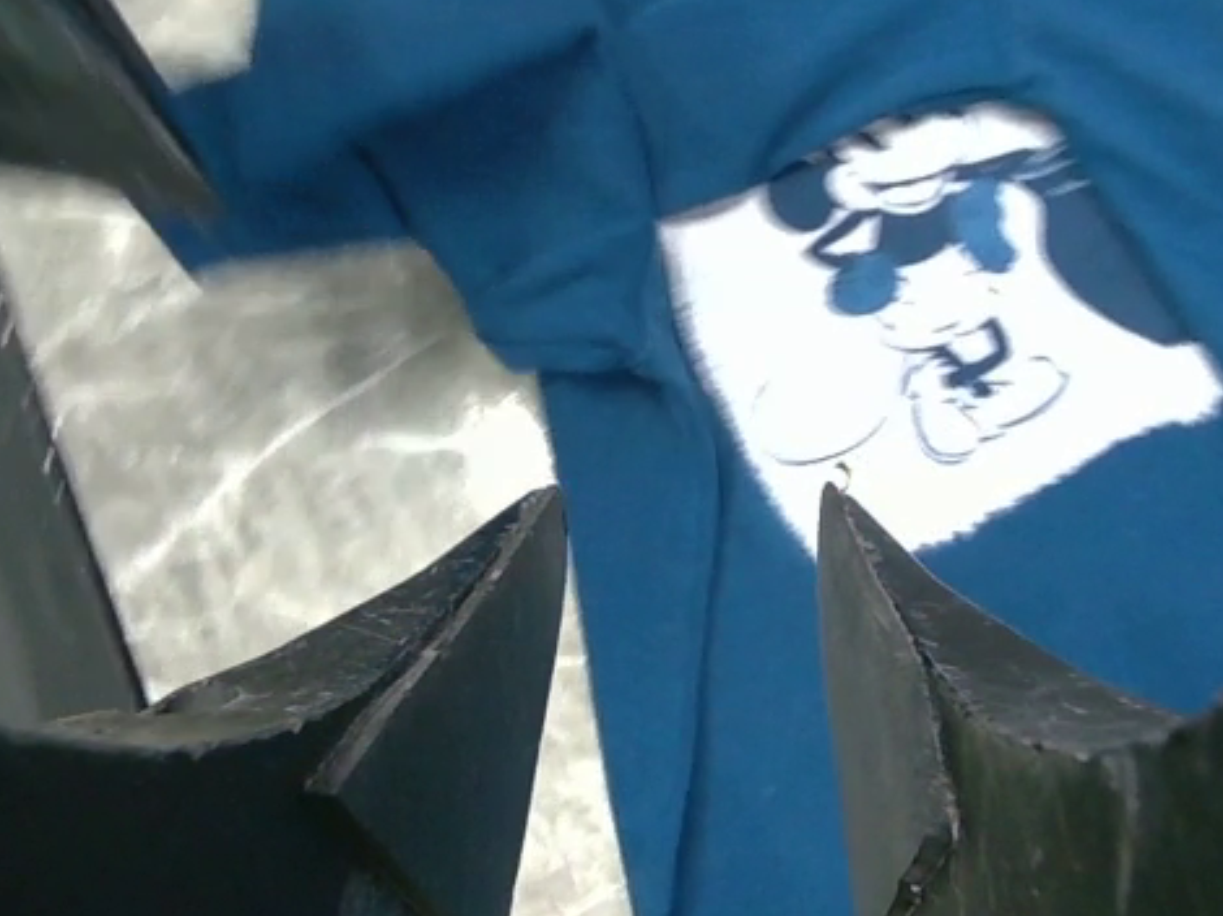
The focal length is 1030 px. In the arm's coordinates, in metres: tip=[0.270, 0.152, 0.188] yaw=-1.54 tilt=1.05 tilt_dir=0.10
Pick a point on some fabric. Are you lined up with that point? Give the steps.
Fabric: pixel (729, 6)
Going straight down, the gripper lands at: (787, 545)
Gap right in the image ≈ -0.017 m
Gap up in the image ≈ 0.177 m
Image right, in the arm's axes = (cos(yaw), sin(yaw)) = (cos(-1.54), sin(-1.54)) = (0.031, -1.000)
Image up, in the arm's axes = (-sin(yaw), cos(yaw)) = (1.000, 0.031)
Move = gap right · image right + gap up · image up = -0.017 · (0.031, -1.000) + 0.177 · (1.000, 0.031) = (0.176, 0.022) m
New position = tip + move = (0.270, 0.152) + (0.176, 0.022) = (0.446, 0.174) m
Distance to move = √(0.176² + 0.022²) = 0.177 m
Lined up (within 0.02 m)? 0.177 ≥ 0.02, so no
